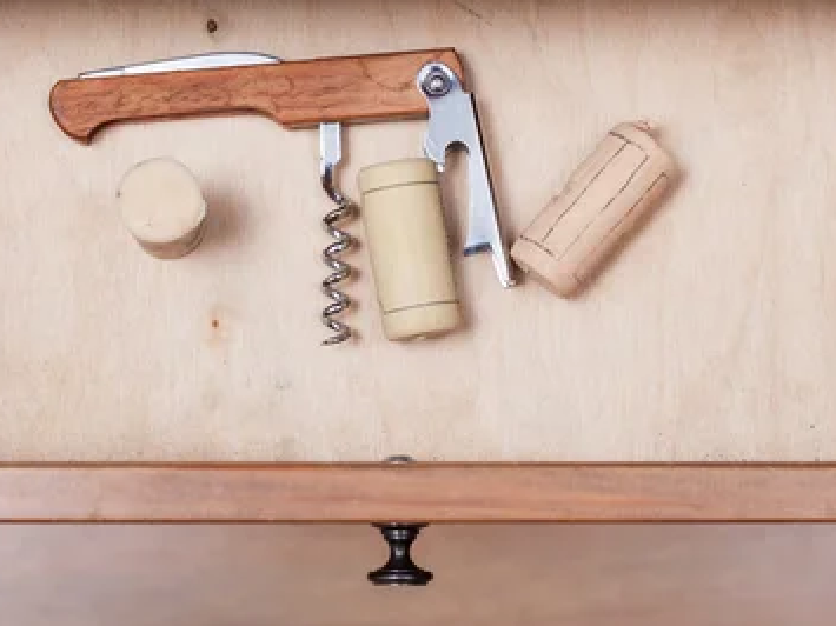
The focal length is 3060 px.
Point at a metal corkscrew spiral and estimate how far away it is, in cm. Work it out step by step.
Location: (337, 234)
Opposite edges: (333, 123), (337, 342)
Apparent size = √((337 − 333)² + (342 − 123)²) = 219 px
Physical size ≈ 5.4 cm
Depth = focal length × physical size ÷ apparent size = 3060 × 5.4 ÷ 219 = 75.5 cm
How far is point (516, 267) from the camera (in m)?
0.759
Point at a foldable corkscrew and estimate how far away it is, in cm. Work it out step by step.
Location: (304, 107)
Opposite edges: (60, 83), (483, 154)
Apparent size = √((483 − 60)² + (154 − 83)²) = 429 px
Physical size ≈ 10.7 cm
Depth = focal length × physical size ÷ apparent size = 3060 × 10.7 ÷ 429 = 76.3 cm
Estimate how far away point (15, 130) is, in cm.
76.5
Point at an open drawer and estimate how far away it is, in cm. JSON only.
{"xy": [505, 415], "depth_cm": 75.6}
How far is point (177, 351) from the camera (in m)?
0.757
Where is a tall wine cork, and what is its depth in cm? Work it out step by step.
Location: (408, 248)
Opposite edges: (394, 161), (425, 335)
Apparent size = √((425 − 394)² + (335 − 161)²) = 177 px
Physical size ≈ 4.3 cm
Depth = focal length × physical size ÷ apparent size = 3060 × 4.3 ÷ 177 = 74.3 cm
